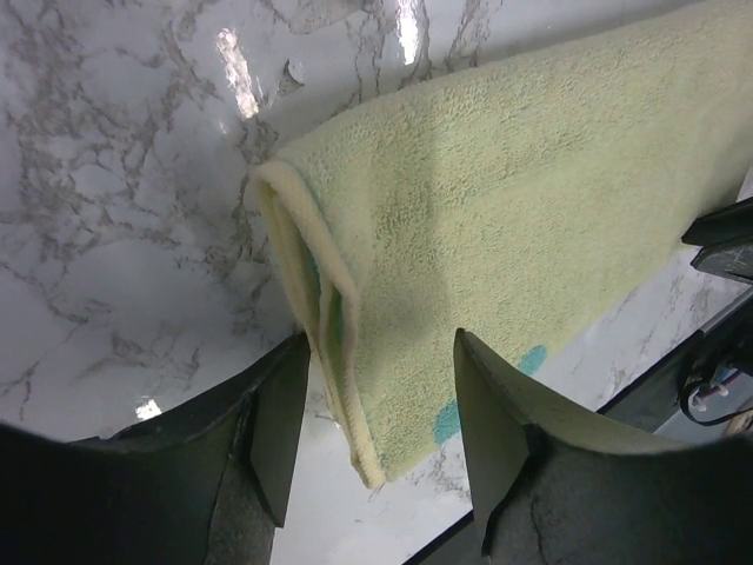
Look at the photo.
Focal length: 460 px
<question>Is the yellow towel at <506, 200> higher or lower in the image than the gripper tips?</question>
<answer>Higher</answer>
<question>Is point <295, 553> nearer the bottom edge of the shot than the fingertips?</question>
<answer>Yes</answer>
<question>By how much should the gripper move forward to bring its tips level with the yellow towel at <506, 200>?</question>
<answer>Approximately 3 centimetres</answer>
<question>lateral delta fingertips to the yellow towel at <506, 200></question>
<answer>Right 4 centimetres</answer>
